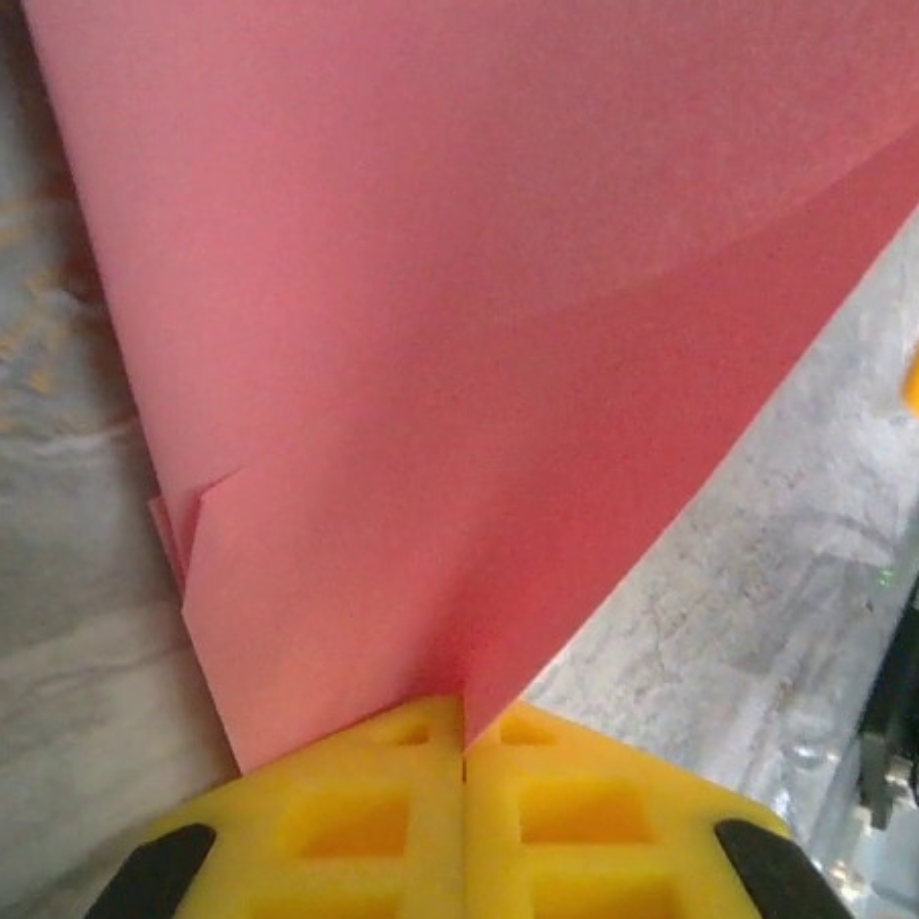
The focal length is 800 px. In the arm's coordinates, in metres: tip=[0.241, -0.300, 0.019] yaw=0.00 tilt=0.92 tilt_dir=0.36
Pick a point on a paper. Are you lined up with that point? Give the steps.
Paper: at (498, 255)
Going straight down, the gripper lands at: (415, 722)
Gap right in the picture: about 0.000 m
Gap up in the picture: about 0.055 m
Picture right, in the arm's axes = (cos(yaw), sin(yaw)) = (cos(0.00), sin(0.00)) = (1.000, 0.000)
Picture up, in the arm's axes = (-sin(yaw), cos(yaw)) = (0.000, 1.000)
Move = gap right * picture right + gap up * picture up = 0.000 * (1.000, 0.000) + 0.055 * (0.000, 1.000) = (0.000, 0.055) m
Goal = tip + move = (0.241, -0.300) + (0.000, 0.055) = (0.241, -0.245) m
Distance to move = sqrt(0.000^2 + 0.055^2) = 0.055 m
Lined up (within 0.02 m)? 0.055 >= 0.02, so no
